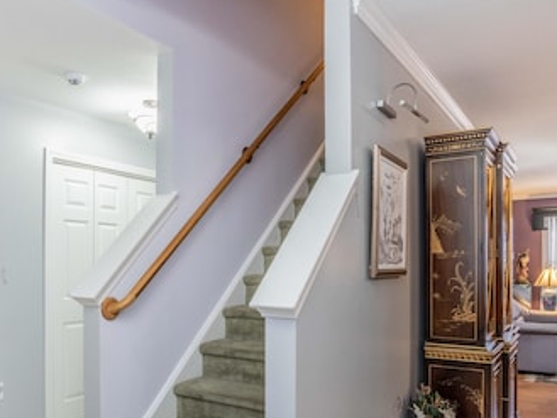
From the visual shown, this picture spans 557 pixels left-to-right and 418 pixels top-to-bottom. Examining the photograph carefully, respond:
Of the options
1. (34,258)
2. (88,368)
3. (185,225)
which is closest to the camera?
(88,368)

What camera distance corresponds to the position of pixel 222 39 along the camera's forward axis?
3356 millimetres

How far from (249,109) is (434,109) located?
121cm

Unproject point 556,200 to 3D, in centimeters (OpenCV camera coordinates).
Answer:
(457, -9, 907)

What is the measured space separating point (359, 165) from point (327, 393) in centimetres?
103

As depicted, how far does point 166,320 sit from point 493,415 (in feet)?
6.43

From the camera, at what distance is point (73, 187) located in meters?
3.92

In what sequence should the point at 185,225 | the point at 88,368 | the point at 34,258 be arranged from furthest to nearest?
the point at 34,258, the point at 185,225, the point at 88,368

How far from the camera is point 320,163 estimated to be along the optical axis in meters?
4.50

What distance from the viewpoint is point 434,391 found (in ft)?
10.1

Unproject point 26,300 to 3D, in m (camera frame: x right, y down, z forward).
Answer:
(-1.83, 0.66, 3.51)

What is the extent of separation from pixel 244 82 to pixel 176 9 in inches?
27.5

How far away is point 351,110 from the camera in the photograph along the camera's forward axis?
239cm

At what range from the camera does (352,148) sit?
238 centimetres

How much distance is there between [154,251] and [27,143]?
164 centimetres

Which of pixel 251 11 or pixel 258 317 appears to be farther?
pixel 251 11

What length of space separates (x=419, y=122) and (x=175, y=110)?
4.89 ft

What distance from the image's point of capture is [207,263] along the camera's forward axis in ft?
10.1

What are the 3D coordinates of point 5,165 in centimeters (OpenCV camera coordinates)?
(-190, -30, 347)

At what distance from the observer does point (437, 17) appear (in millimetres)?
2667

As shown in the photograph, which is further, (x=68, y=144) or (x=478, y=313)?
(x=68, y=144)

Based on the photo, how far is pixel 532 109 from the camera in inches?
165

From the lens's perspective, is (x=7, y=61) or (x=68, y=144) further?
(x=68, y=144)
